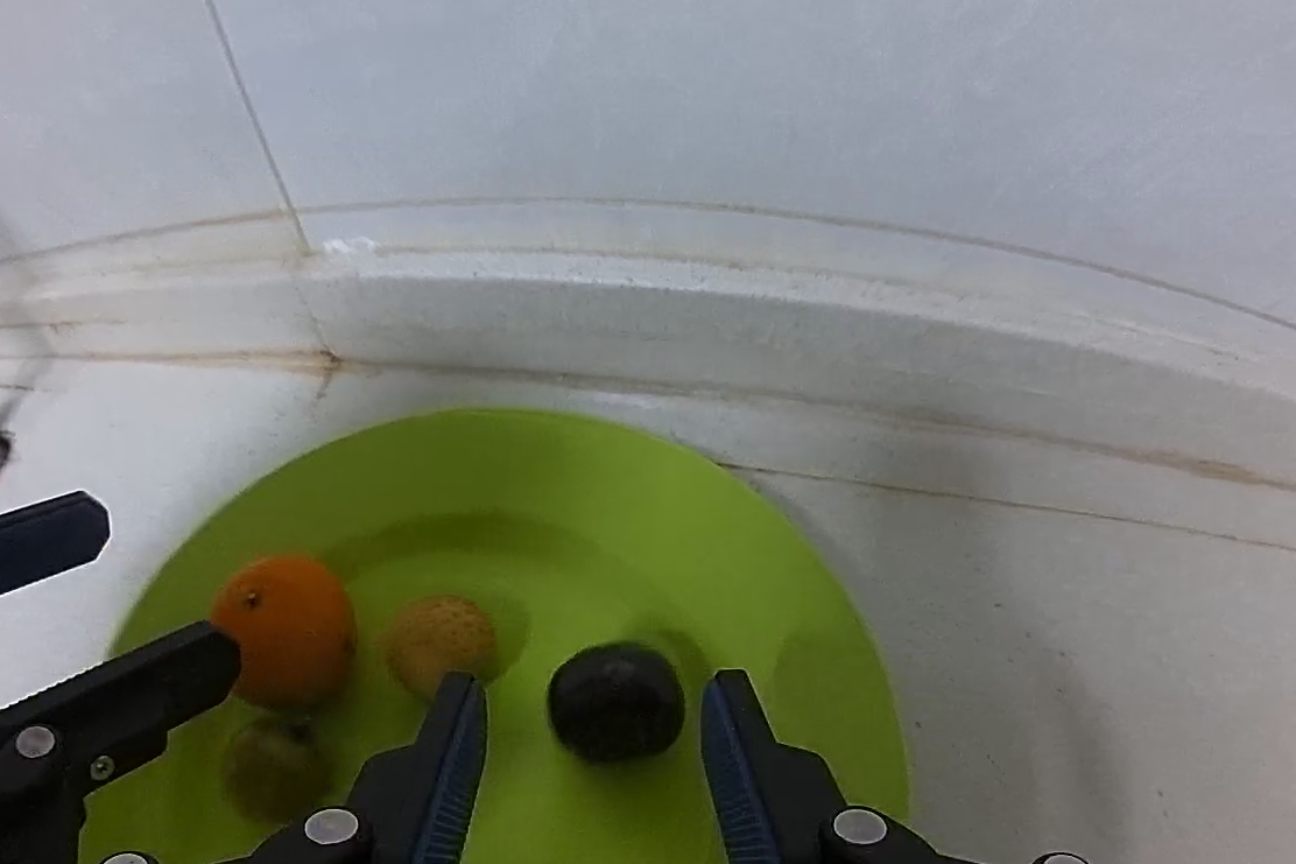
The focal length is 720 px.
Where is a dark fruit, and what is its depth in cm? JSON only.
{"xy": [618, 703], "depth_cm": 14.9}
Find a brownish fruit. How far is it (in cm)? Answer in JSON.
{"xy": [437, 634], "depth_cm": 16.7}
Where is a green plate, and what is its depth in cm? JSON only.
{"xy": [585, 529], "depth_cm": 19.6}
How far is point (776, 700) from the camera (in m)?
0.159
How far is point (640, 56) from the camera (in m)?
0.161
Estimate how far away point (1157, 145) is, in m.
0.131
